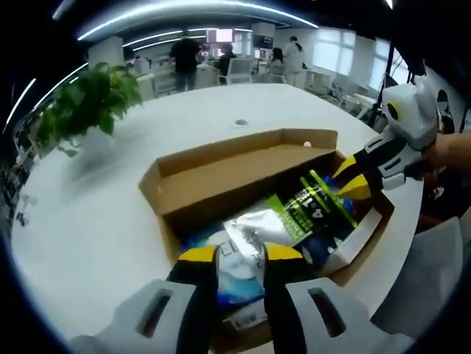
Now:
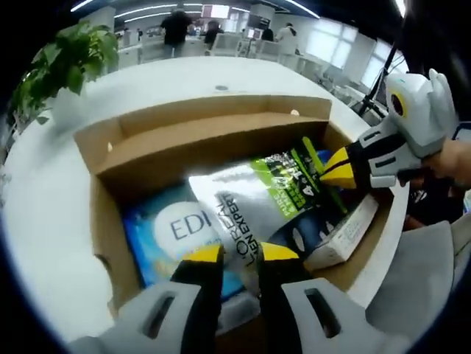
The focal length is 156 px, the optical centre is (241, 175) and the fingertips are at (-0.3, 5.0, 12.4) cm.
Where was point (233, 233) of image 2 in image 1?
[255, 255]
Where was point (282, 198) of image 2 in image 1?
[292, 225]
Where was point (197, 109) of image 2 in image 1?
[224, 150]
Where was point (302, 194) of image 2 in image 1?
[311, 218]
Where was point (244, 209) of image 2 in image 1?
[263, 237]
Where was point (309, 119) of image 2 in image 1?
[318, 153]
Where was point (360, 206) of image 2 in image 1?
[363, 220]
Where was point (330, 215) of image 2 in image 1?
[339, 232]
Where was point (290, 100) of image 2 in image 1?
[301, 133]
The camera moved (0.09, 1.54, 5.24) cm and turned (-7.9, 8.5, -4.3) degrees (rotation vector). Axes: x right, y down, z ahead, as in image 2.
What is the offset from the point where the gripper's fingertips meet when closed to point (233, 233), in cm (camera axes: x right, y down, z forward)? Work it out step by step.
Match in image 1: (255, 255)
Lens distortion: small
Corrected for the turn = (255, 255) rotated by (7.9, -8.5, 4.3) degrees = (227, 229)
Parallax in x = 227 - 233 = -6 px, too small to triangulate
Depth ≈ 12.4 cm
Right of the camera ≈ -0.7 cm
Down from the camera ≈ 4.8 cm
From the fingertips = (right, down, depth) - fingertips = (-0.7, 4.8, 12.4) - (-0.3, 5.0, 12.4) = (-0.4, -0.2, 0.0) cm
Between the fingers? yes
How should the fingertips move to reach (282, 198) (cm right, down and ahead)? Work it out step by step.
Match in image 1: (292, 225)
Lens distortion: too large to triangulate
Depth ≈ 14.7 cm
Right of the camera ≈ 4.0 cm
Down from the camera ≈ 2.1 cm
From the fingertips = (right, down, depth) - fingertips = (4.0, 2.1, 14.7) - (-0.3, 5.0, 12.4) = (4.3, -2.9, 2.3) cm
Between the fingers? no
